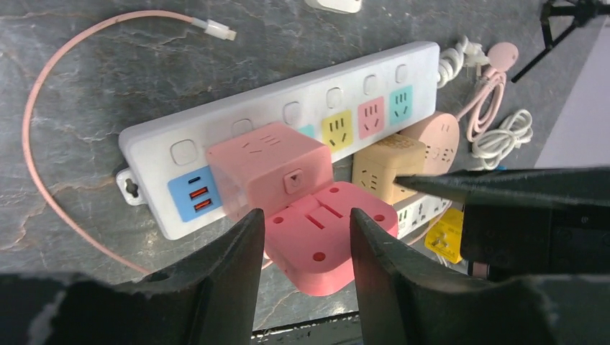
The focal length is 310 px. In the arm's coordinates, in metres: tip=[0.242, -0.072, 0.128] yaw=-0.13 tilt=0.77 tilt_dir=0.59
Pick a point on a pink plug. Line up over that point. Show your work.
Pink plug: at (270, 169)
Spot straight below the gripper: (273, 190)
Error right in the image ≈ -0.001 m
Error up in the image ≈ 0.012 m
Image right, in the arm's axes = (cos(yaw), sin(yaw)) = (cos(-0.13), sin(-0.13)) = (0.992, -0.130)
Image up, in the arm's axes = (-sin(yaw), cos(yaw)) = (0.130, 0.992)
Move = error right · image right + error up · image up = -0.001 · (0.992, -0.130) + 0.012 · (0.130, 0.992) = (0.001, 0.012) m
Target = tip + move = (0.242, -0.072) + (0.001, 0.012) = (0.243, -0.060) m
Distance to move = √(0.001² + 0.012²) = 0.012 m
Lined up before moving (within 0.02 m)? 0.012 < 0.02, so yes
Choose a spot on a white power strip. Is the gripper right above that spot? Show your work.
White power strip: at (302, 100)
Spot straight below the gripper: (273, 190)
Error right in the image ≈ 0.062 m
Error up in the image ≈ 0.033 m
Image right, in the arm's axes = (cos(yaw), sin(yaw)) = (cos(-0.13), sin(-0.13)) = (0.992, -0.130)
Image up, in the arm's axes = (-sin(yaw), cos(yaw)) = (0.130, 0.992)
Move = error right · image right + error up · image up = 0.062 · (0.992, -0.130) + 0.033 · (0.130, 0.992) = (0.066, 0.025) m
Target = tip + move = (0.242, -0.072) + (0.066, 0.025) = (0.308, -0.047) m
Distance to move = √(0.066² + 0.025²) = 0.071 m
Lined up (within 0.02 m)? 0.071 ≥ 0.02, so no
